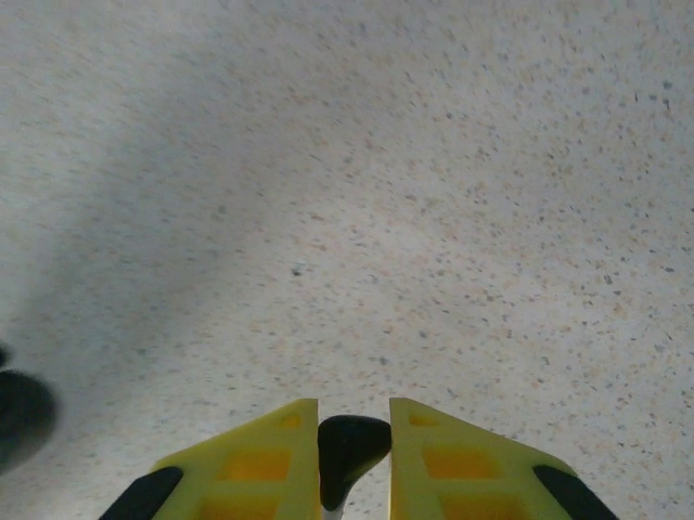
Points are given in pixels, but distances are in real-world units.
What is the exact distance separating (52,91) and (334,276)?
0.844 feet

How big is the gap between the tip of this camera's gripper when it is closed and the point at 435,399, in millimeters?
147

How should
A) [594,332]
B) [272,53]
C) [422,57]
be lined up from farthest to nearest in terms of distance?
[272,53] > [422,57] > [594,332]

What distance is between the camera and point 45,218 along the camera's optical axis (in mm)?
300

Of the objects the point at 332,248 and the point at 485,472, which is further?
the point at 332,248

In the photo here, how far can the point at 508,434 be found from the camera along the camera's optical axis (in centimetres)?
21.8

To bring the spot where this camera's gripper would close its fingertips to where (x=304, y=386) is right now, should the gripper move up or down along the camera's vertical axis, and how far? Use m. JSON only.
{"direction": "down", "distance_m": 0.036}

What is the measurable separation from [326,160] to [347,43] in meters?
0.07

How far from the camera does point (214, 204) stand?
27.0 centimetres

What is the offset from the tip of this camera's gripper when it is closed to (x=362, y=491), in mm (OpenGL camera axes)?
(6, -90, -139)

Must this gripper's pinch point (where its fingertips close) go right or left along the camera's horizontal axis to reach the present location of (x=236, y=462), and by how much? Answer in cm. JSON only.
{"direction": "left", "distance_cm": 2.0}

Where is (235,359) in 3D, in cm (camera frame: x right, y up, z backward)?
(-6.8, -5.7, -25.6)

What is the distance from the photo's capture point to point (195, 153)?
0.28m

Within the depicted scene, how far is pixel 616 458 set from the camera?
20.6cm

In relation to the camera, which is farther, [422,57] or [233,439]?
[422,57]

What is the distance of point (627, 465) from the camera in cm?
20.5

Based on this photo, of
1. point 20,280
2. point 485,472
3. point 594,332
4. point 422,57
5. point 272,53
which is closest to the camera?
point 485,472

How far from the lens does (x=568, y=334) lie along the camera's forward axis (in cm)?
21.6

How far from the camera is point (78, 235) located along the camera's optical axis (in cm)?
29.1

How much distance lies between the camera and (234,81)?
0.28 metres

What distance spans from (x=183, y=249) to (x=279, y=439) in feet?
0.73

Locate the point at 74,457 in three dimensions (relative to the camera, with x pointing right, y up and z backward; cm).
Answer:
(-17.9, -12.7, -27.4)

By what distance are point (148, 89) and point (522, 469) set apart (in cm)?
31.9

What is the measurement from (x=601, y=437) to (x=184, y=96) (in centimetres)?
31.7

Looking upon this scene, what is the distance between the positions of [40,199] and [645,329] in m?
0.39

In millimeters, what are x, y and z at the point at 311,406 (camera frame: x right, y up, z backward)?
(-7, -29, -86)

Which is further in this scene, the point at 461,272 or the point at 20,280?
the point at 20,280
